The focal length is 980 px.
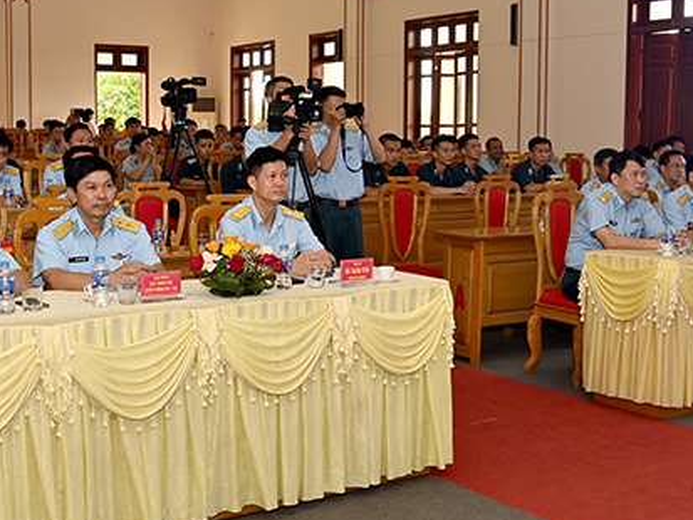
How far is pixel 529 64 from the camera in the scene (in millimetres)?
10028

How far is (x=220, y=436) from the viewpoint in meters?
2.86

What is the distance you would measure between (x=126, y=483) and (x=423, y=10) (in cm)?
940

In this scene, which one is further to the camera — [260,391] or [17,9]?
[17,9]

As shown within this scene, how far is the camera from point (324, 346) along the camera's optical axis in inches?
118

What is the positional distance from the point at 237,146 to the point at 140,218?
4.67 meters

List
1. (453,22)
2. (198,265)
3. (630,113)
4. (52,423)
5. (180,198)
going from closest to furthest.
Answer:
(52,423) → (198,265) → (180,198) → (630,113) → (453,22)

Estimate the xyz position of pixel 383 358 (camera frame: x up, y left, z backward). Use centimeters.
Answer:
(-31, -11, -313)

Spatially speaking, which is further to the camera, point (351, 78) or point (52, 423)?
point (351, 78)

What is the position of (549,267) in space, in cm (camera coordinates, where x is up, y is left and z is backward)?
(-4, -101, -497)

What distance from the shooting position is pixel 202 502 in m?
2.82

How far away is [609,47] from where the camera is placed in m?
9.28

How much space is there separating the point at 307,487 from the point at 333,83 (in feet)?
33.7

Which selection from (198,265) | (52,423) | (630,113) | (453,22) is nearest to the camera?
(52,423)

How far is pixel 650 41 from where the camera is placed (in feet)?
29.5

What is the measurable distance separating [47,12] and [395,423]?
12.2 m

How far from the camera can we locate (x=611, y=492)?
3.27 metres

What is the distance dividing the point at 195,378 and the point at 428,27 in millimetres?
9228

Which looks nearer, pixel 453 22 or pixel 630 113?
pixel 630 113

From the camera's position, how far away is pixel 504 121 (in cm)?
1043

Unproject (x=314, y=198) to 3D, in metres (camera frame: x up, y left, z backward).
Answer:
(0.31, 0.16, -4.90)

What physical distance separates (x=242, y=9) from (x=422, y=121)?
4.32 metres

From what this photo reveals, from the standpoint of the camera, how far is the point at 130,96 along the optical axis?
14.8 m
